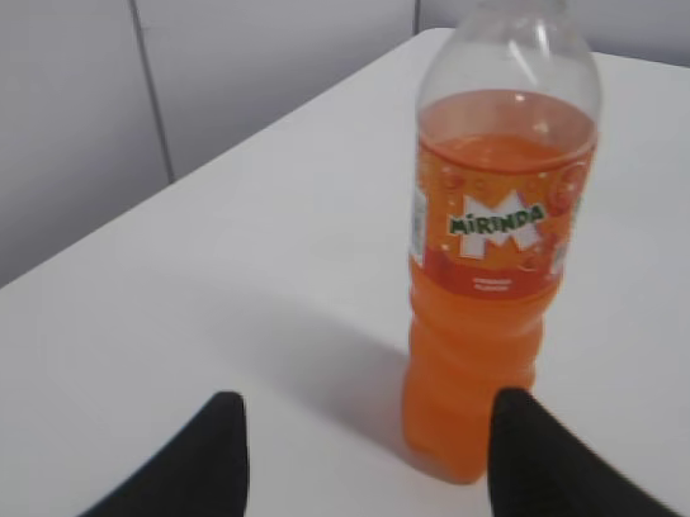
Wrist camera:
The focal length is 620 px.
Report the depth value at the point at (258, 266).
approximately 397 mm
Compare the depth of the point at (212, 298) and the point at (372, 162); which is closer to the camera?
the point at (212, 298)
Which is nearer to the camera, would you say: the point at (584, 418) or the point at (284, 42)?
the point at (584, 418)
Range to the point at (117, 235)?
approximately 442 mm
